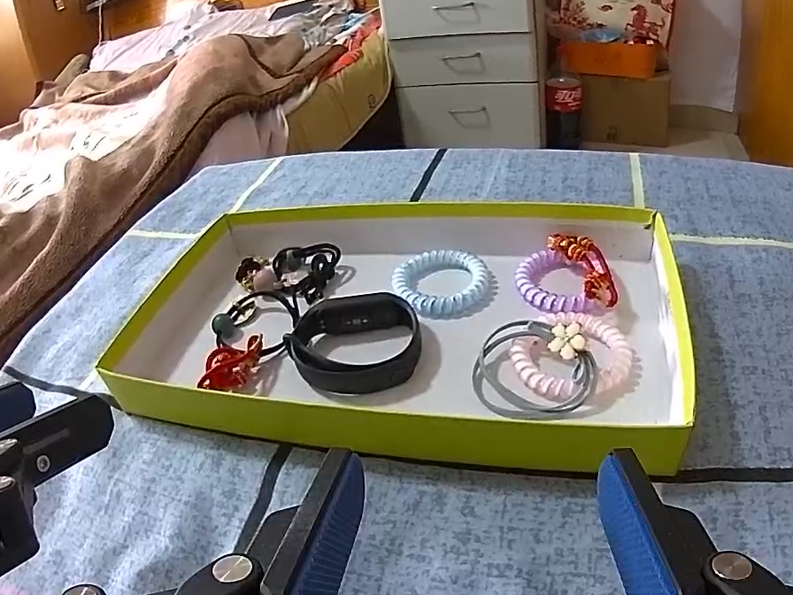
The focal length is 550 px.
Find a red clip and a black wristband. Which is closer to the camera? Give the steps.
Red clip: pixel (227, 364), depth ≈ 24.1 cm
Black wristband: pixel (359, 312), depth ≈ 26.6 cm
Compare the depths: 24.1 < 26.6
Closer: red clip
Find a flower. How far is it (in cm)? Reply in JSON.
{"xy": [566, 343], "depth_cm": 23.1}
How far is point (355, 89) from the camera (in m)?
1.19
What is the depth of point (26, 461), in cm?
10.9
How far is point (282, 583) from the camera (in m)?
0.07
